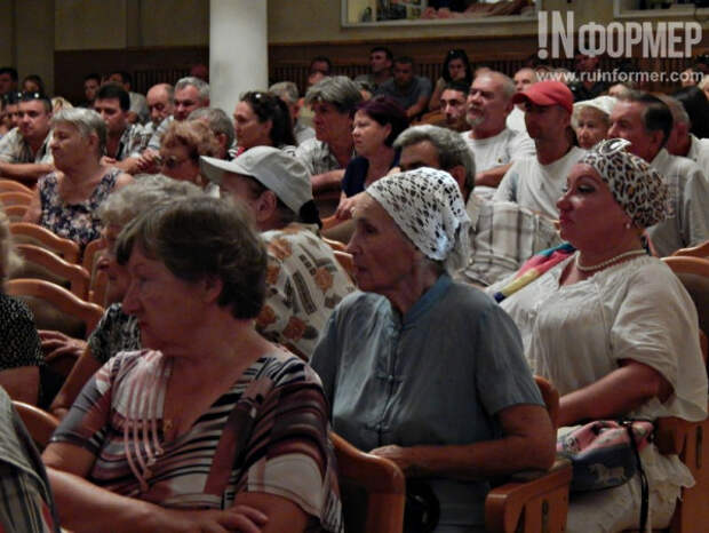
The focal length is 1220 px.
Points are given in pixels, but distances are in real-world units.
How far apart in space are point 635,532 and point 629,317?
519 mm

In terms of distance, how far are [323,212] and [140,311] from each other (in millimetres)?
4328

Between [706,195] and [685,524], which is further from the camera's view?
[706,195]

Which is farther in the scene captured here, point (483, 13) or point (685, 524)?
point (483, 13)

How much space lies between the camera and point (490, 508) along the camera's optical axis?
232cm

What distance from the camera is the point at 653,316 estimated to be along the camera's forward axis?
2.98 m

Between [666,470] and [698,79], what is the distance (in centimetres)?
795

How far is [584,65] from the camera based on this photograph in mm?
11484

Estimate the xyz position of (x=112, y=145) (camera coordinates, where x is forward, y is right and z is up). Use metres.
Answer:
(9.19, -1.82, 0.91)

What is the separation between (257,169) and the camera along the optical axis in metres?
3.39

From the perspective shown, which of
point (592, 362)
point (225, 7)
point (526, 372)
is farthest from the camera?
point (225, 7)

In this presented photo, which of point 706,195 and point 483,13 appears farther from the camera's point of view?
point 483,13

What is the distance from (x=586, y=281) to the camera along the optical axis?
315 cm

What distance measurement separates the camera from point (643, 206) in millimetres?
3127

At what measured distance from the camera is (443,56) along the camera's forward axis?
1389 centimetres

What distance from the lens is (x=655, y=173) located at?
3.16 m

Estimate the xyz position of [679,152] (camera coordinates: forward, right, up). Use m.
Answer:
(5.88, 1.57, 0.55)

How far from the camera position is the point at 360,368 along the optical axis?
2.58 metres

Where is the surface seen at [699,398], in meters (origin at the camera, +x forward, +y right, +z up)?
(3.00, 0.85, -0.33)

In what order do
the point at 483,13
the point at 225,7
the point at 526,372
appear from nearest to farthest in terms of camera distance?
the point at 526,372, the point at 225,7, the point at 483,13

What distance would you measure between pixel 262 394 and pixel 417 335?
0.62m

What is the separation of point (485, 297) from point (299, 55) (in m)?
12.6

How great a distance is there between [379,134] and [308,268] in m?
2.53
